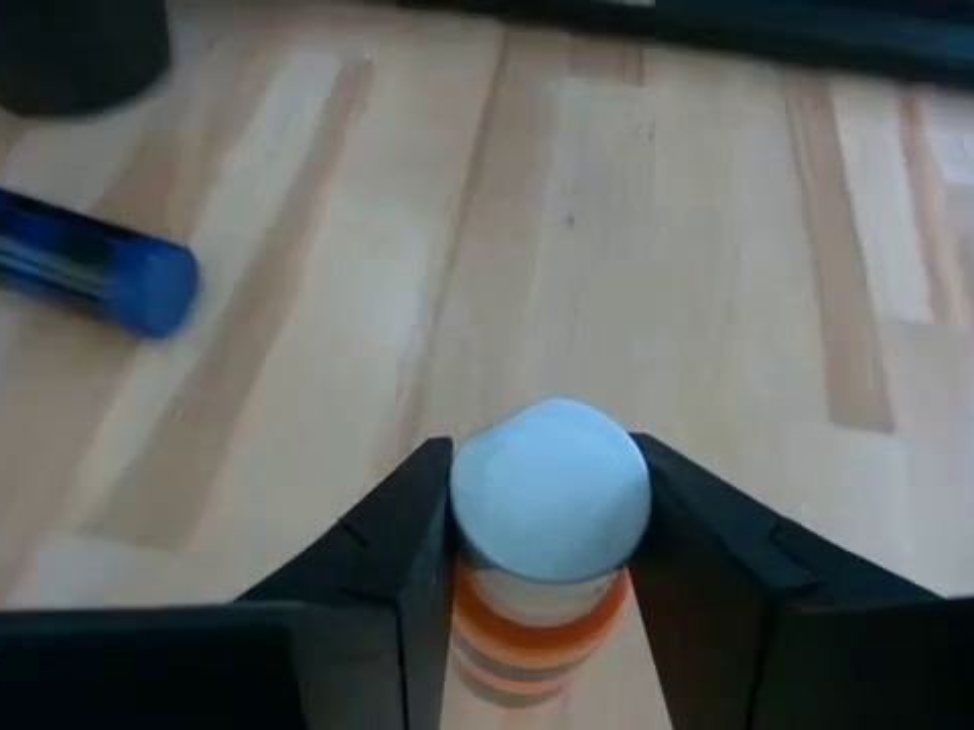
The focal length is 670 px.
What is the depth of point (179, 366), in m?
0.224
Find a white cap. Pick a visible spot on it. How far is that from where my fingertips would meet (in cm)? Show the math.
Where the fingertips would meet: at (556, 473), depth ~ 10.9 cm
White cap: at (548, 487), depth ~ 9.1 cm
Forward = object depth - fingertip depth = 9.1 - 10.9 = -1.8 cm
Right of the fingertips ~ -0.3 cm
Down from the fingertips ~ -0.1 cm
Total distance = sqrt(forward**2 + right**2 + down**2) = sqrt((-1.8)**2 + (-0.3)**2 + (-0.1)**2) = 1.8 cm
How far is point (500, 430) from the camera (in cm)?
9.6
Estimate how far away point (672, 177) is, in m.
0.289
